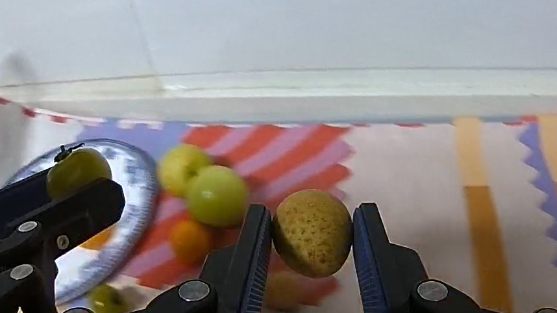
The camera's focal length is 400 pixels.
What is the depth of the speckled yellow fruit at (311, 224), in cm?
12.4
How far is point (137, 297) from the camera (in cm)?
26.3
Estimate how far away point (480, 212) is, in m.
0.294
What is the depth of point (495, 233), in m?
0.275
